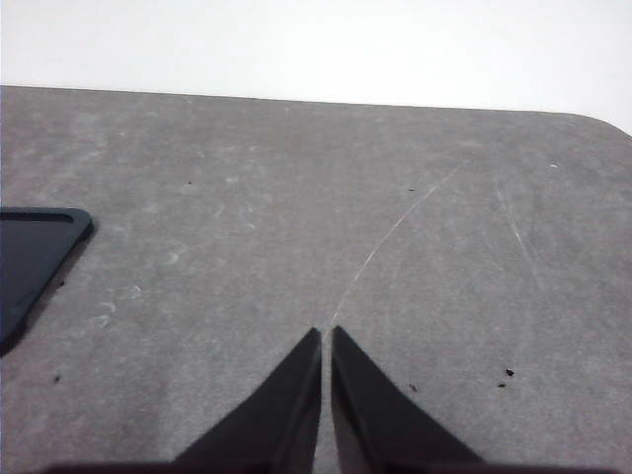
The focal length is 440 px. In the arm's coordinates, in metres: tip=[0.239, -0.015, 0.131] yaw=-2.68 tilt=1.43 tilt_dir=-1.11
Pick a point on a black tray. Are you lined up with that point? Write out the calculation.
Black tray: at (30, 259)
Going straight down, the gripper lands: below the image
Gap right in the image ≈ -0.210 m
Gap up in the image ≈ 0.179 m
Image right, in the arm's axes = (cos(yaw), sin(yaw)) = (cos(-2.68), sin(-2.68)) = (-0.895, -0.445)
Image up, in the arm's axes = (-sin(yaw), cos(yaw)) = (0.445, -0.895)
Move = gap right × image right + gap up × image up = -0.210 × (-0.895, -0.445) + 0.179 × (0.445, -0.895) = (0.268, -0.067) m
New position = tip + move = (0.239, -0.015) + (0.268, -0.067) = (0.507, -0.082) m
Distance to move = √(0.268² + (-0.067)²) = 0.276 m
Lined up (within 0.02 m)? 0.276 ≥ 0.02, so no
